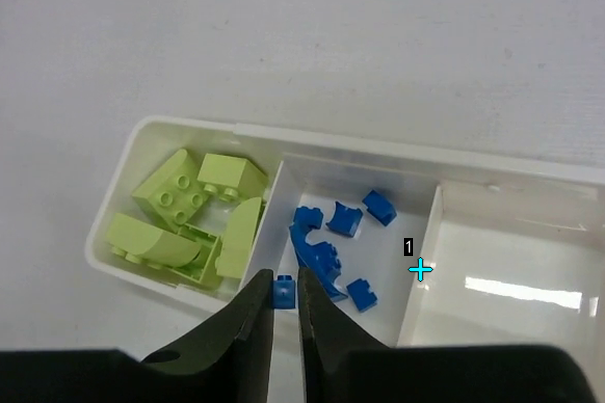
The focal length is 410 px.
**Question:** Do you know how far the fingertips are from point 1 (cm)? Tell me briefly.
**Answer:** 8.0 cm.

